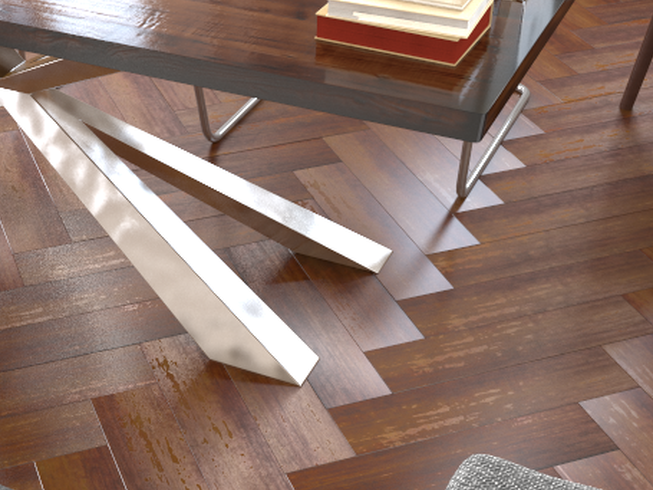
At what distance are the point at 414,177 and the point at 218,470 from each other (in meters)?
1.11

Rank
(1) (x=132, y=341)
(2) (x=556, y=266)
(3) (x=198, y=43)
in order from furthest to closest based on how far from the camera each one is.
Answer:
(2) (x=556, y=266)
(1) (x=132, y=341)
(3) (x=198, y=43)

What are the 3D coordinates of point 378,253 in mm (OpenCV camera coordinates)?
(109, 19, 2766)

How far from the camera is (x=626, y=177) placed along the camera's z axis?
3.11 metres

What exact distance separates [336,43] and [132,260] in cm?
81

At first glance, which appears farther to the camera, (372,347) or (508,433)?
(372,347)

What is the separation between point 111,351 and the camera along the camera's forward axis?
8.06 feet

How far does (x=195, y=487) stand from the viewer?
84.5 inches

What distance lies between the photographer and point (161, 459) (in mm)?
2204

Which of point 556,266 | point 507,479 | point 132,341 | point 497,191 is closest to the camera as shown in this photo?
point 507,479

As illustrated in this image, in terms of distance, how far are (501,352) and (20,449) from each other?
94 cm

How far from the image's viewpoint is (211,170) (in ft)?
8.84

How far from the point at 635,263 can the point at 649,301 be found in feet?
0.45

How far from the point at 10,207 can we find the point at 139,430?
2.80ft

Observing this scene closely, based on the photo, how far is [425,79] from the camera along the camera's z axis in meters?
1.78

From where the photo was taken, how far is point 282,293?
2.64 m

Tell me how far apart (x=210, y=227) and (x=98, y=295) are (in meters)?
0.35

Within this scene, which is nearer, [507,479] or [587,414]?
[507,479]

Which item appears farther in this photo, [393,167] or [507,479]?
[393,167]

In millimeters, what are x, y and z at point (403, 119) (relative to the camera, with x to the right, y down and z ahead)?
(102, -167, 1729)

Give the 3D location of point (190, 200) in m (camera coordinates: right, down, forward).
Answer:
(-0.32, -0.10, 2.95)

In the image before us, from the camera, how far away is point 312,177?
3.06 meters

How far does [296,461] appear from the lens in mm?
2216
